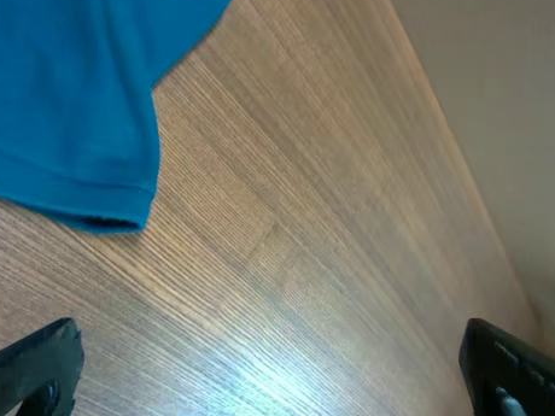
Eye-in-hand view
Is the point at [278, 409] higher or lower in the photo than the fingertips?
In the photo, the point at [278, 409] appears lower than the fingertips.
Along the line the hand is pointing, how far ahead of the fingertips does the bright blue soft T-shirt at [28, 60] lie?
12.0 cm or so.
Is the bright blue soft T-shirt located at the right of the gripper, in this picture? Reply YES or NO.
NO
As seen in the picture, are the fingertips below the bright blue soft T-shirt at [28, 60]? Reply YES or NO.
YES.
